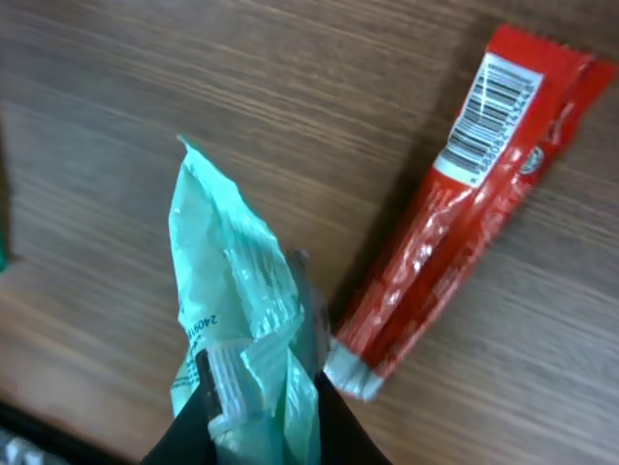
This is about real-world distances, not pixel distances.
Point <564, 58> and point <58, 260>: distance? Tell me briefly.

Straight-line distance, point <564, 58> to point <58, 260>: 22.3 cm.

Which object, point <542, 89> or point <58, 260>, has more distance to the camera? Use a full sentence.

Between point <542, 89> and point <58, 260>, the one lying at greater depth is point <58, 260>.

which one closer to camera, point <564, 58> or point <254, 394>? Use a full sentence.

Checking point <564, 58> against point <254, 394>, the one with less depth is point <254, 394>.

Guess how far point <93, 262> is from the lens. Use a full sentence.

From the viewpoint of this photo, point <93, 262> is 19.9 cm away.

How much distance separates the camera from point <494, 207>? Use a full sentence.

The camera is separated from point <494, 207> by 12.6 cm.

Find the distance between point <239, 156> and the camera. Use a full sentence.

Point <239, 156> lies at roughly 15.1 cm from the camera.

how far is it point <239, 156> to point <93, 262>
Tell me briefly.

Straight-line distance, point <239, 156> to point <93, 262>: 10.4 cm.

